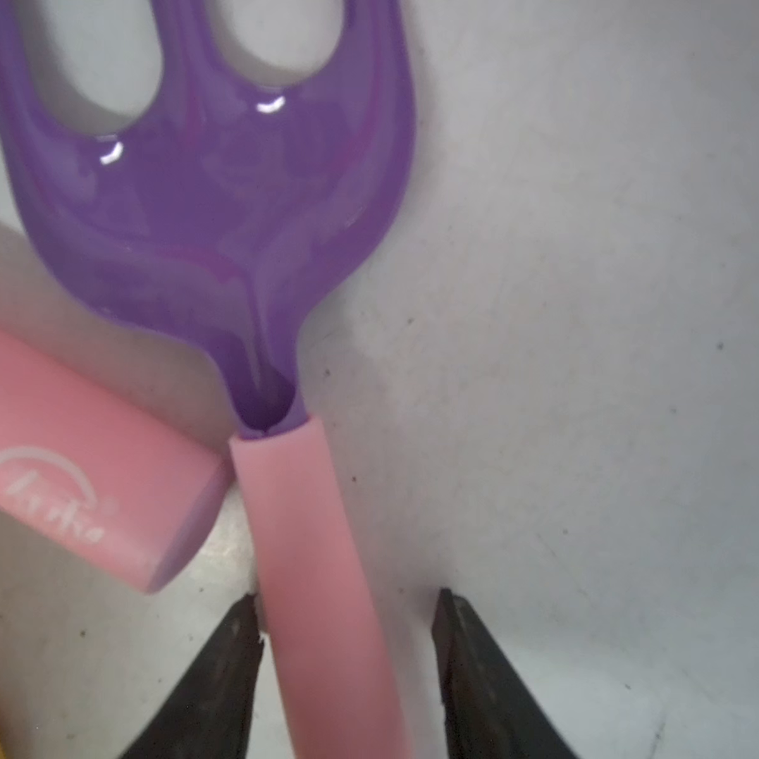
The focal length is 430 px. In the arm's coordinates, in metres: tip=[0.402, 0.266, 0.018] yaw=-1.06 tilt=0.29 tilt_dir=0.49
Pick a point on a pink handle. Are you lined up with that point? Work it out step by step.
Pink handle: at (312, 558)
Spot straight below the gripper: (356, 622)
Gap right in the picture ≈ -0.008 m
Gap up in the picture ≈ 0.025 m
Picture right, in the arm's axes = (cos(yaw), sin(yaw)) = (cos(-1.06), sin(-1.06)) = (0.489, -0.872)
Picture up, in the arm's axes = (-sin(yaw), cos(yaw)) = (0.872, 0.489)
Move = gap right * picture right + gap up * picture up = -0.008 * (0.489, -0.872) + 0.025 * (0.872, 0.489) = (0.018, 0.019) m
New position = tip + move = (0.402, 0.266) + (0.018, 0.019) = (0.420, 0.285) m
Length of the move = sqrt(0.018^2 + 0.019^2) = 0.026 m
Lined up (within 0.02 m)? 0.026 >= 0.02, so no
